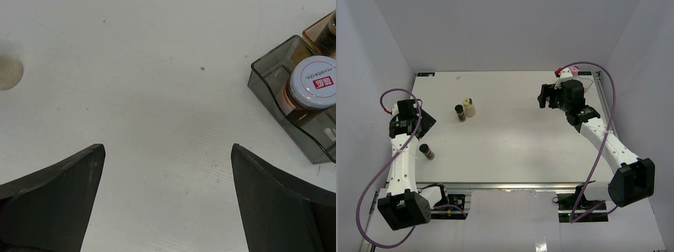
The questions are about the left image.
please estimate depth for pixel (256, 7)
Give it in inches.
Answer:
16.3in
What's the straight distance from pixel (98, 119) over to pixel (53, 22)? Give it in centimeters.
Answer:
22.6cm
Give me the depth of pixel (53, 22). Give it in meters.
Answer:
0.472m
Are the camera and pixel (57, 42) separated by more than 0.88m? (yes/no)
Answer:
No
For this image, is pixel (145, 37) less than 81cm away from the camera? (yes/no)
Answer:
Yes
